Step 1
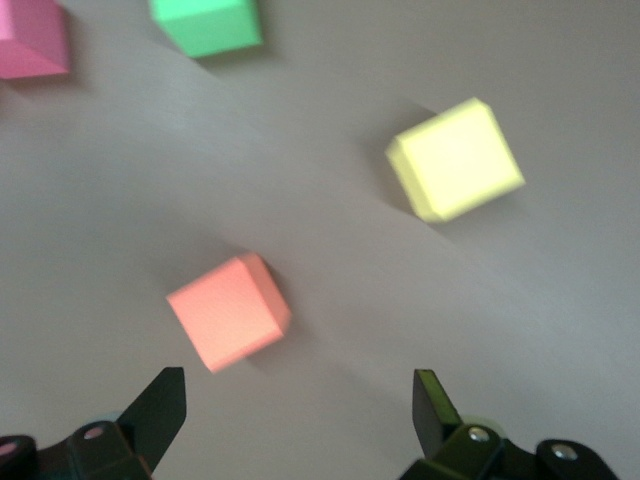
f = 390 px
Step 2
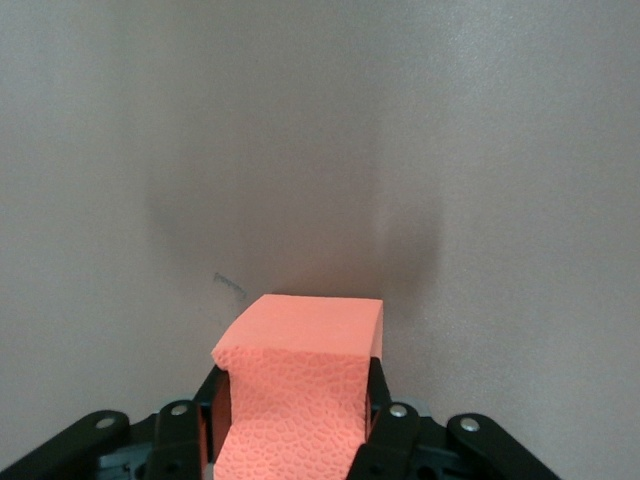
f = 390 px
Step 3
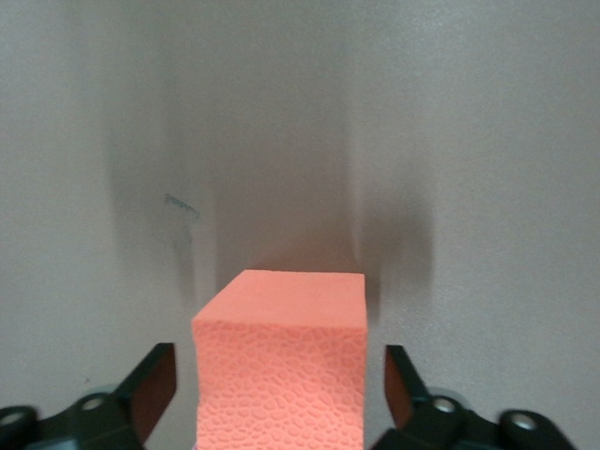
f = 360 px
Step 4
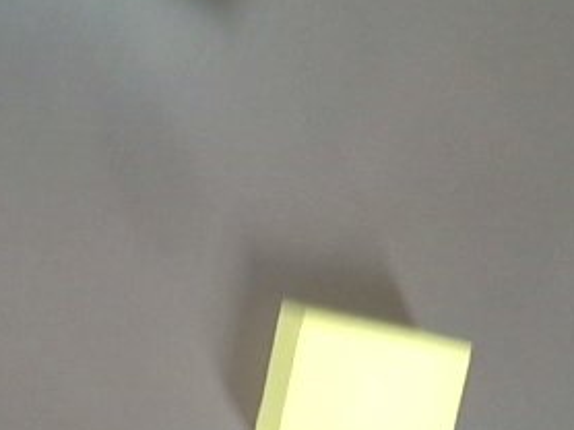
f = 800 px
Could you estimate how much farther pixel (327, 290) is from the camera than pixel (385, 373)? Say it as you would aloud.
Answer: six centimetres
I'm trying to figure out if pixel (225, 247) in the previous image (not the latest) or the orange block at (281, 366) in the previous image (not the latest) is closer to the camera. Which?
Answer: the orange block at (281, 366) in the previous image (not the latest)
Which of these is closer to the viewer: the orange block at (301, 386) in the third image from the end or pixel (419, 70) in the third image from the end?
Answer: the orange block at (301, 386) in the third image from the end
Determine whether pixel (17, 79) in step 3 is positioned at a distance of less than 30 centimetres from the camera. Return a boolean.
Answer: true
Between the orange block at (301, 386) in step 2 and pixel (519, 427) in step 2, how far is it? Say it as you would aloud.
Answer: twelve centimetres
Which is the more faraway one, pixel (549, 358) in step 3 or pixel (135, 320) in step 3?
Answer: pixel (135, 320) in step 3
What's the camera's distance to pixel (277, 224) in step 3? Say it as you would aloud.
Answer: seventeen centimetres
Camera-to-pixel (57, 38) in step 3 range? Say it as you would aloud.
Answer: eighteen centimetres
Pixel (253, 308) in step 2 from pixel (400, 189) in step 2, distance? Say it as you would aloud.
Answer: nine centimetres
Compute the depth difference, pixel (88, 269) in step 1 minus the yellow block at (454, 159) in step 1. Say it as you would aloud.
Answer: eight centimetres
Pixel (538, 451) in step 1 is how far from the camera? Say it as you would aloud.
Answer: ten centimetres
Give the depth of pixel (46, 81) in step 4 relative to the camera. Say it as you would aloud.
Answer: thirty-three centimetres
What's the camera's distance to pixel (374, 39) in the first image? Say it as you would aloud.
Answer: thirty-two centimetres
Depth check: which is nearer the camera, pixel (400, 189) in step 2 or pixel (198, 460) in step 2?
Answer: pixel (198, 460) in step 2
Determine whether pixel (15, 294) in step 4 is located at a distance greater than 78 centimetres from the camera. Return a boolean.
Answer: false
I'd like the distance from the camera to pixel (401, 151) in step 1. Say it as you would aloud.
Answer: twenty-eight centimetres
